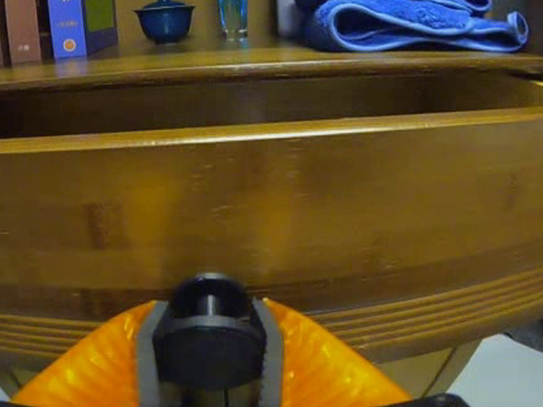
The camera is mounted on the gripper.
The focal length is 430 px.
Which one is less deep in the scene, the spot at (284, 70) or the spot at (354, 301)?

Going with the spot at (354, 301).

Which one is less deep in the scene, the spot at (235, 230) or the cluttered countertop at (206, 65)?

Going with the spot at (235, 230).

Which one is less deep in the scene, the spot at (487, 156) or the spot at (137, 33)?

Going with the spot at (487, 156).

Which one is less deep in the scene, the spot at (517, 42) or the spot at (4, 187)?

Going with the spot at (4, 187).

Between the spot at (354, 301) and the cluttered countertop at (206, 65), how far is it, in millimetres?

Approximately 177 millimeters.

